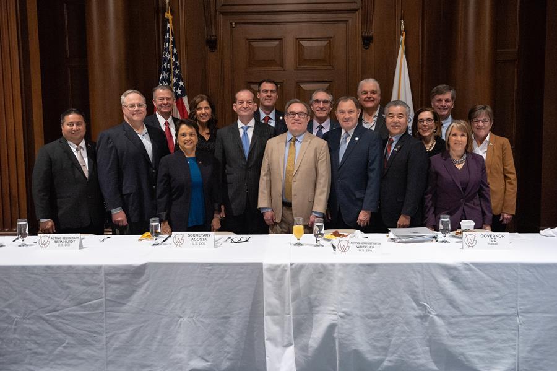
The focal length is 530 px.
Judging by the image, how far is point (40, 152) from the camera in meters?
3.57

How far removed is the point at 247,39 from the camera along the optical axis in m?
5.42

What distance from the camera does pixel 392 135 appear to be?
3648 mm

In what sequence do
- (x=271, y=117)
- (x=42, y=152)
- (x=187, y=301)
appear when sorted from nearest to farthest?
(x=187, y=301), (x=42, y=152), (x=271, y=117)

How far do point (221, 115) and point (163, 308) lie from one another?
3.32m

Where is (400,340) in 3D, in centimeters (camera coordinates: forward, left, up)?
(235, -54, -69)

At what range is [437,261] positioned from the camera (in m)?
2.35

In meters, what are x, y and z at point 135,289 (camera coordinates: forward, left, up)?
(2.41, 0.65, -0.47)

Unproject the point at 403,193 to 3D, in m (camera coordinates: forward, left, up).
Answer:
(3.60, -0.85, -0.05)

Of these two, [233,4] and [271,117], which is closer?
[271,117]

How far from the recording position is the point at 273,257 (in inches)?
95.5

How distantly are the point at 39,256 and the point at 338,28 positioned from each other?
3.86 meters

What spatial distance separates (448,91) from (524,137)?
159cm

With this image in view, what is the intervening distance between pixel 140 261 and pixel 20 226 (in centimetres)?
85

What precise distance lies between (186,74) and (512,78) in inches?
126

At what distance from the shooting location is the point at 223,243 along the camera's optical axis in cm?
277

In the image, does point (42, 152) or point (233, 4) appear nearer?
point (42, 152)

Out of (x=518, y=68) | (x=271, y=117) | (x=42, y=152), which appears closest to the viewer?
(x=42, y=152)

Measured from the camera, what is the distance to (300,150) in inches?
142

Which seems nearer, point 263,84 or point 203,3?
point 263,84

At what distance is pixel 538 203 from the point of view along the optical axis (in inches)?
195

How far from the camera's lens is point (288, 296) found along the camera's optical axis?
2363 millimetres

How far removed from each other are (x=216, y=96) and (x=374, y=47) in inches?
65.8
